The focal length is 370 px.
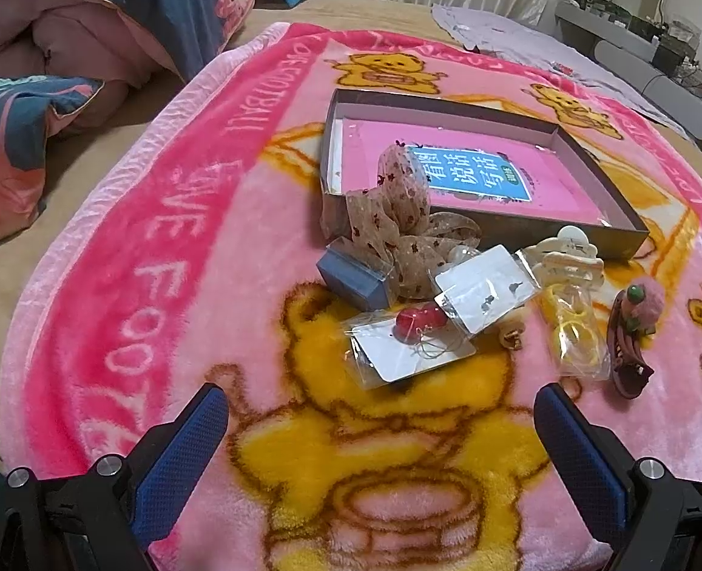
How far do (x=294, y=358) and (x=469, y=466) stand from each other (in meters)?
0.113

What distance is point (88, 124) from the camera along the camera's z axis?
0.418 meters

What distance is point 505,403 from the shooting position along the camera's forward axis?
0.634 feet

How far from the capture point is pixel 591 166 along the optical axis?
0.359 m

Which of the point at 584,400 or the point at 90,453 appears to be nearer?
the point at 90,453

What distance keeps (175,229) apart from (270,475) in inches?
7.88

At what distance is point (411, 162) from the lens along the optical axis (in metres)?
0.224

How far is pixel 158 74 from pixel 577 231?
66.1 centimetres

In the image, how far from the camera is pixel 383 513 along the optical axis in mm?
164

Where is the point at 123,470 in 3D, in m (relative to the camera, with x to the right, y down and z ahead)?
(-0.051, 0.040, 0.064)

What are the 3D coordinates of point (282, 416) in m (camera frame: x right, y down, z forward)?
(-0.036, 0.068, 0.184)

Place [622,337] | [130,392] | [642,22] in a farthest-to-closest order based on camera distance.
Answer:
[642,22] > [622,337] > [130,392]

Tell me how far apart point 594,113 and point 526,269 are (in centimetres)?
64.8

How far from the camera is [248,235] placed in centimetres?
27.4

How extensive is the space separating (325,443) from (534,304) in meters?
0.172

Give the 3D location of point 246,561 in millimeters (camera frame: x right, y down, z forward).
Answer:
(-56, 140, 148)

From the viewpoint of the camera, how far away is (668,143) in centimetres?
62.5

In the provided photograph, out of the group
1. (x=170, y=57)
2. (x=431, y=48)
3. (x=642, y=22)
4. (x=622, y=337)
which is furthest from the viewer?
(x=642, y=22)

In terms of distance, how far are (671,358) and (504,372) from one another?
17.1cm

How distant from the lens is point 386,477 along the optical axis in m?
0.172

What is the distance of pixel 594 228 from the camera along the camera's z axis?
261 mm

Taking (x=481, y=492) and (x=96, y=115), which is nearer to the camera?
(x=481, y=492)

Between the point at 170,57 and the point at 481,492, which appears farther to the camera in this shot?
the point at 170,57
